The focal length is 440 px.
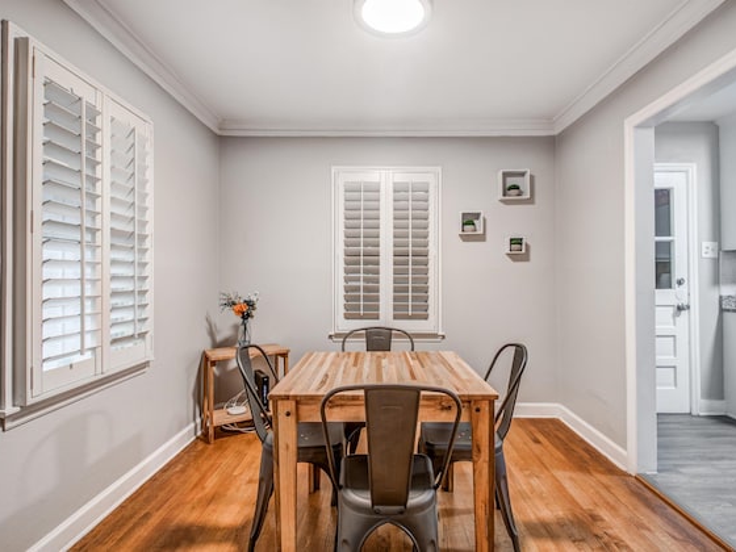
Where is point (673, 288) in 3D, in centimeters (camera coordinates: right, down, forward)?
(271, 11, 375)

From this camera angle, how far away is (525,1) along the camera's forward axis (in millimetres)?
2076

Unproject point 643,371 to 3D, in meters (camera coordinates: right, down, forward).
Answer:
(1.70, 0.59, 2.63)

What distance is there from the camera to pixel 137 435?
2.62 m

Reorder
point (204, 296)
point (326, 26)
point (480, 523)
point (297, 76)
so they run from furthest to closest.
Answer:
point (204, 296)
point (297, 76)
point (326, 26)
point (480, 523)

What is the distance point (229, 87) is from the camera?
313cm

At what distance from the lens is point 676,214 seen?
375 centimetres

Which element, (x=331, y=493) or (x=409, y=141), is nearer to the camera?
(x=331, y=493)

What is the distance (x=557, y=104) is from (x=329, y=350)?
275cm

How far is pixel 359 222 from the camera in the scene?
12.6 feet

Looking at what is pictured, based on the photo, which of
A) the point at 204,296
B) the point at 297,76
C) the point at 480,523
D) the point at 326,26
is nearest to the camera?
the point at 480,523

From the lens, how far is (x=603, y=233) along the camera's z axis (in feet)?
9.90

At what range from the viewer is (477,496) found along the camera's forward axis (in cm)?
175

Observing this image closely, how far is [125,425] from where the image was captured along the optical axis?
2.49 metres

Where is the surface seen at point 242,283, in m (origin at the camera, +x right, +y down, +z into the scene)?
(-1.11, 0.06, 3.91)

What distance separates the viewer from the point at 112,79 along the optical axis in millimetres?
2385

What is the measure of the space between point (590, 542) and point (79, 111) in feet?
10.0

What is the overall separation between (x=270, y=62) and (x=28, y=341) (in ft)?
6.54

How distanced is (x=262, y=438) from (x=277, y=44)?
212 cm

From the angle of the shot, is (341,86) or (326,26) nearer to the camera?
(326,26)

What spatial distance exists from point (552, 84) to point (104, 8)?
8.95ft

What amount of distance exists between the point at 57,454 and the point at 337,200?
8.59 ft

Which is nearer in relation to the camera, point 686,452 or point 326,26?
point 326,26
